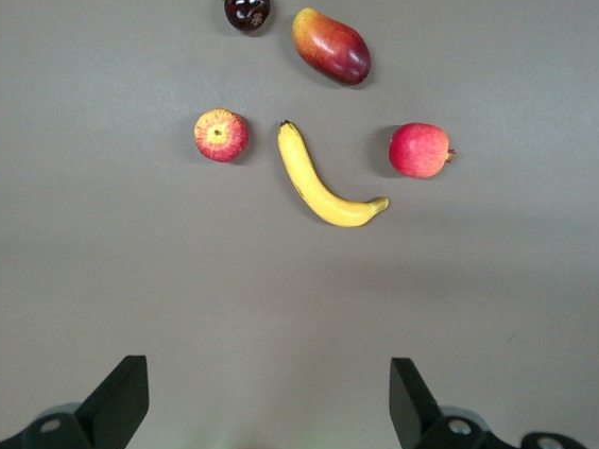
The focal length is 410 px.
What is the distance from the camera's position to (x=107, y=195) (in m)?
0.622

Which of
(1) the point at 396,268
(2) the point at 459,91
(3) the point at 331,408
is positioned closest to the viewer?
(2) the point at 459,91

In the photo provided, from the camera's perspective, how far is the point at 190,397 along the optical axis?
0.688 m

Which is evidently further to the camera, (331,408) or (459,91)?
(331,408)

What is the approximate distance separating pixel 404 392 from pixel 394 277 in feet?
1.720

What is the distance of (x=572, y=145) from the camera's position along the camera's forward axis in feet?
1.960

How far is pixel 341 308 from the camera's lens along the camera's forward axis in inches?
25.66

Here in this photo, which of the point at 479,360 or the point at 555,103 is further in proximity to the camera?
the point at 479,360

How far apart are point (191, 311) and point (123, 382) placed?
21.57 inches

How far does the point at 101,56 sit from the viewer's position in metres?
0.584

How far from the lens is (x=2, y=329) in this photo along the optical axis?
66.7cm

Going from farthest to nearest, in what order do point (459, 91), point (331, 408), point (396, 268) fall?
point (331, 408) → point (396, 268) → point (459, 91)

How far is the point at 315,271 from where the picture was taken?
2.102ft

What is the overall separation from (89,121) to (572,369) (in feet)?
2.786

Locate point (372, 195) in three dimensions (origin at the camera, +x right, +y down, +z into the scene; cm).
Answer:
(10.8, -4.3, 61.7)

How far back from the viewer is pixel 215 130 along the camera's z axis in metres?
0.541

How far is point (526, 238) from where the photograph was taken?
62.5 centimetres

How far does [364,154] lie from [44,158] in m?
0.482

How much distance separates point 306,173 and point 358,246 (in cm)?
14.4

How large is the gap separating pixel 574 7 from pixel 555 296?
41.8 cm

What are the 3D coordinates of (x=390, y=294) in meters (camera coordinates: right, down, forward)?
(0.142, 0.109, 0.646)

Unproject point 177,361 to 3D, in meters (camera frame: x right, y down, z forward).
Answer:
(-0.201, 0.226, 0.675)
